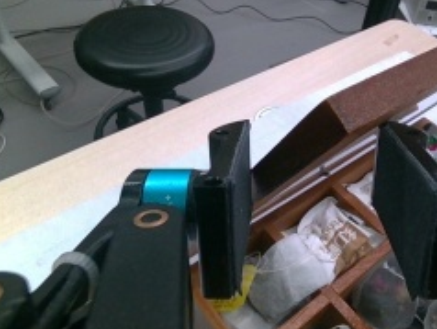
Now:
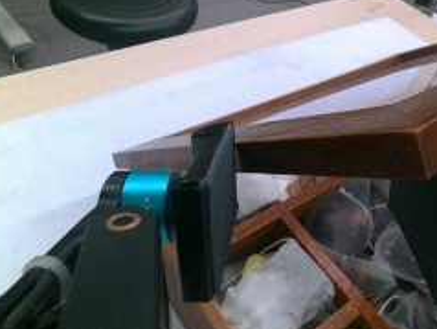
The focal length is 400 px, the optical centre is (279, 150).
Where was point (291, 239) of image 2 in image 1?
[343, 325]
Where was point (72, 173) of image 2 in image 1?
hidden
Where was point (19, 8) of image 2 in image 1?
[42, 52]
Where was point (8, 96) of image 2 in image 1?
[57, 179]
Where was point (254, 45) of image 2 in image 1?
[278, 96]
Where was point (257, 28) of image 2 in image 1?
[280, 77]
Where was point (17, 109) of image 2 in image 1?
[67, 192]
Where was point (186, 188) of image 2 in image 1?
on the gripper
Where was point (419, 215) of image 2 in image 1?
on the gripper
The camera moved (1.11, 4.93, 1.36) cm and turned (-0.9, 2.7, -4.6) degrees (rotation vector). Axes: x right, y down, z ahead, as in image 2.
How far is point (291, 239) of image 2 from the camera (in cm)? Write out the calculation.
In image 1: (343, 325)
Lens distortion: small
With the camera's turn undone = (343, 325) rotated by (0.9, -2.7, 4.6) degrees = (310, 320)
Disparity in y = 320 - 239 = 81 px
Pixels from centre = 320 - 150 = 170 px
Depth = (focal length * move down - pixels from centre * move ahead) / disparity = (400 * 4.93 - 170 * 1.36) / 81 = (1972 - 231.2) / 81 = 1740.8 / 81 = 21.5 cm
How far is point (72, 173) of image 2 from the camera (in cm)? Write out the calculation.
In image 1: hidden, so can't triangulate
Depth by eye: about 27.1 cm
